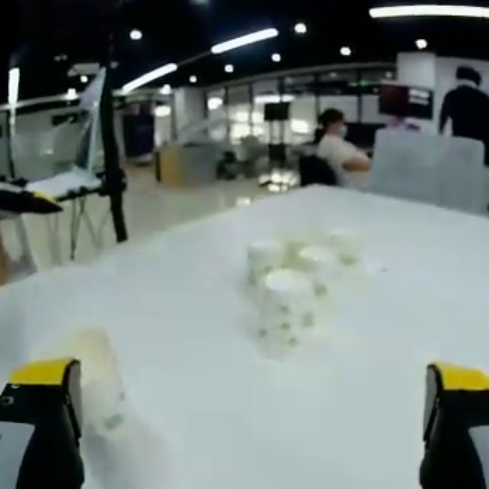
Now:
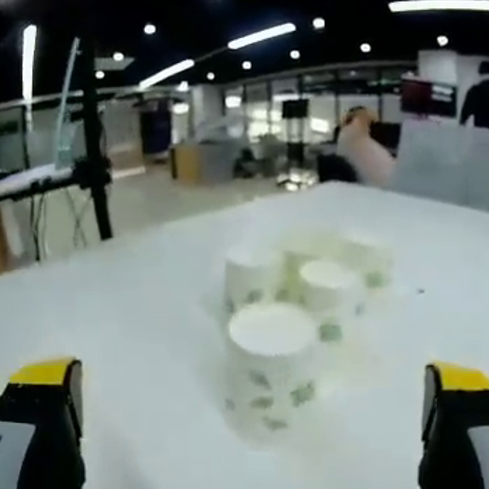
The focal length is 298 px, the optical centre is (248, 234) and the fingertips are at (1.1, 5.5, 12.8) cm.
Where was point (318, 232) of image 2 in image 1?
[303, 232]
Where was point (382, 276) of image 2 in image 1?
[361, 272]
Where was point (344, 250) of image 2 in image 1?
[327, 249]
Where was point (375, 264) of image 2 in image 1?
[355, 262]
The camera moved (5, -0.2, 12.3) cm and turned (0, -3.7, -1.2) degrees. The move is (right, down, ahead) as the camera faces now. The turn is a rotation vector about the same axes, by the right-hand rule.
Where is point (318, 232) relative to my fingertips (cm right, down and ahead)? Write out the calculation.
In image 1: (303, 232)
Lens distortion: small
Without the rotation = (303, 232) rotated by (0, 3.7, 1.2) degrees = (323, 233)
Parallax in x = 323 - 318 = 5 px, too small to triangulate
Depth ~ 31.4 cm
Right of the camera = (x - centre x) * depth / focal length = (318 - 248) * 31.4 / 298 = 7.4 cm
Down from the camera = (y - centre y) * depth / focal length = (232 - 234) * 31.4 / 298 = -0.2 cm
Offset = (right, down, depth) - fingertips = (7.4, -0.2, 31.4) - (1.1, 5.5, 12.8) = (6.3, -5.7, 18.6) cm
Between the fingers? no
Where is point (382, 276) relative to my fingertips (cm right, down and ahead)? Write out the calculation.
In image 1: (361, 272)
Lens distortion: too large to triangulate
Depth ~ 27.7 cm
Right of the camera ~ 13.5 cm
Down from the camera ~ 4.2 cm
Offset = (right, down, depth) - fingertips = (13.5, 4.2, 27.7) - (1.1, 5.5, 12.8) = (12.4, -1.3, 14.9) cm
Between the fingers? no
